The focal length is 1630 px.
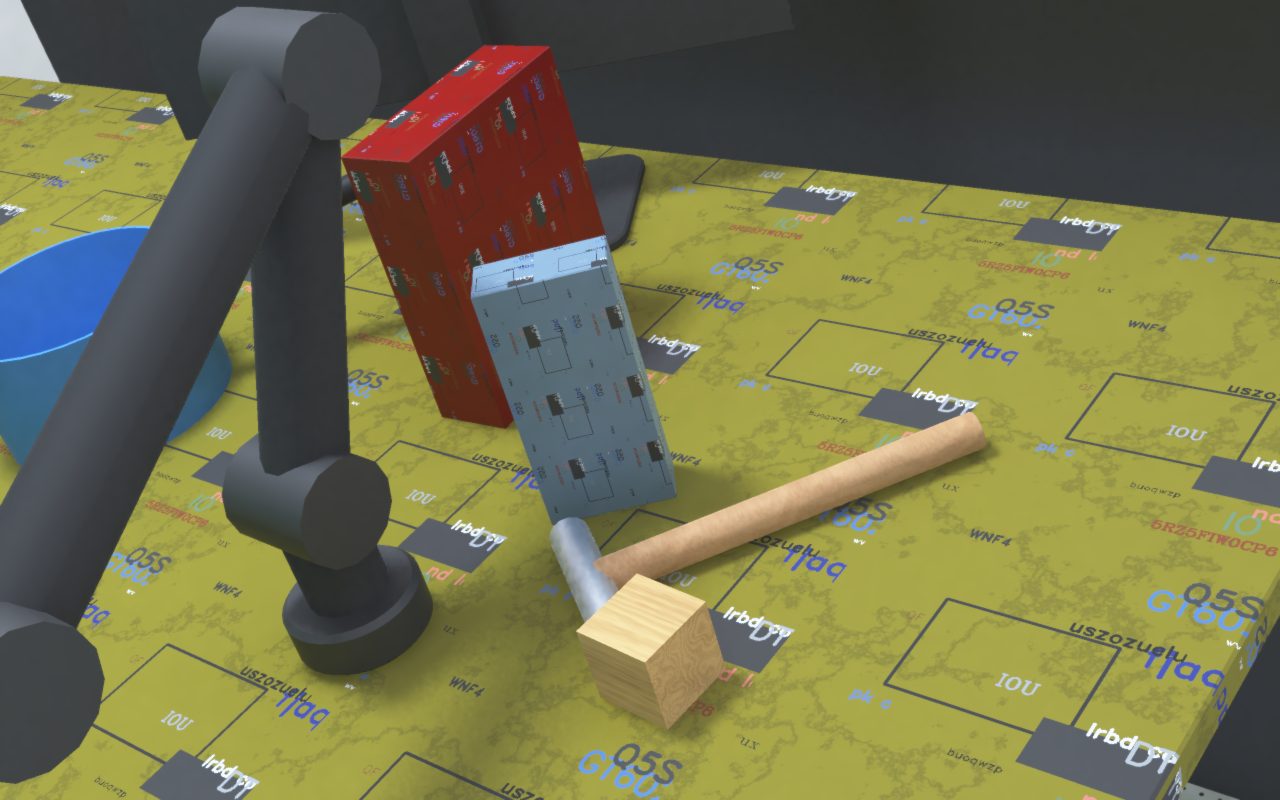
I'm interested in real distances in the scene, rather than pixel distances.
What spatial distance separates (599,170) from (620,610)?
660 mm

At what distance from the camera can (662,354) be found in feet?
4.068

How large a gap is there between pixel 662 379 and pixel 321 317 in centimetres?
33.5

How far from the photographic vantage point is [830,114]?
148.3 centimetres

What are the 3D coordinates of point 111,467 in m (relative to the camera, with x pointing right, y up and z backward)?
(-0.242, -0.031, -0.747)

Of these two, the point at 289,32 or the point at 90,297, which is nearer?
the point at 289,32

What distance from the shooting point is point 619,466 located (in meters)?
1.075

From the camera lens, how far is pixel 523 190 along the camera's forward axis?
3.897 feet

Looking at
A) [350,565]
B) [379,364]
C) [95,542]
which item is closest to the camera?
[95,542]

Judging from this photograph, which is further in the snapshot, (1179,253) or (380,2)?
(380,2)

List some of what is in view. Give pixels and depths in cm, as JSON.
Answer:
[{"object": "box", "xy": [471, 206], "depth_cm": 114.3}, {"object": "hammer", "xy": [754, 513], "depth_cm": 102.1}]

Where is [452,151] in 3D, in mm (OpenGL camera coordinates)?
(-128, 170, -1119)

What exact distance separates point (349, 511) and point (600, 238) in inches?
8.98

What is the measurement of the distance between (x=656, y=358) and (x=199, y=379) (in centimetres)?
38.1

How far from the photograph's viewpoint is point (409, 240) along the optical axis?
3.721 feet

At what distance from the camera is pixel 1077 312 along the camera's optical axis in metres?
1.151

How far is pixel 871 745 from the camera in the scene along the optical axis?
874mm

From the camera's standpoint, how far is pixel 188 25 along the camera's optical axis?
55.05 inches
